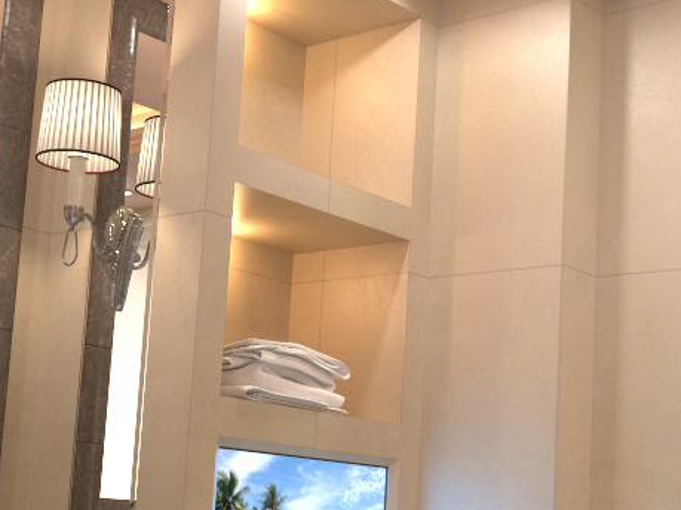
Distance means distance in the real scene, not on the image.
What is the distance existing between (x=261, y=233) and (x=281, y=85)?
462 mm

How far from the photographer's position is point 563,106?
3.06 m

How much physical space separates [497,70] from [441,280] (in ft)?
1.71

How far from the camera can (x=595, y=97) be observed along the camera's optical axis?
3160 millimetres

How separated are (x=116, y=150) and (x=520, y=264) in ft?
3.18

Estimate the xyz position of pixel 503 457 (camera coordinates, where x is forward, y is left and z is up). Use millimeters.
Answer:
(2975, -369, -459)

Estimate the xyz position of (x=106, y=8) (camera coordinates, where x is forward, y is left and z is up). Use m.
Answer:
(2.98, 0.53, 0.56)

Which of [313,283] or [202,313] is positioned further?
[313,283]

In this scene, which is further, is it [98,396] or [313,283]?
[313,283]

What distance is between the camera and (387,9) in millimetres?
3253

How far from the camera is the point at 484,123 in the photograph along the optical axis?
320 cm

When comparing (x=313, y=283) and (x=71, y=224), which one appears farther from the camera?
(x=313, y=283)

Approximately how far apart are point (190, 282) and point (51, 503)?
59cm

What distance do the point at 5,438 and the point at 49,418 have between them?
0.34 feet

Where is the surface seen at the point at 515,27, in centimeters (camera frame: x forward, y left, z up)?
(319, -42, 54)

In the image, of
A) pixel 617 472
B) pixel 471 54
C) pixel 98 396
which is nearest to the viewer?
pixel 98 396

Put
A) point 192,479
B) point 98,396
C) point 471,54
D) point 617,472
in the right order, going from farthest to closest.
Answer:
point 471,54, point 617,472, point 98,396, point 192,479

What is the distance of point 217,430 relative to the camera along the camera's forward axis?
261 centimetres

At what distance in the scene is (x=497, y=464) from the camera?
117 inches

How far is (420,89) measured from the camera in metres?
3.26

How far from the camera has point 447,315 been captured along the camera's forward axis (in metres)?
3.15

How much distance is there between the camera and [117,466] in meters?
2.66

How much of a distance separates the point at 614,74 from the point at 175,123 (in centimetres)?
109
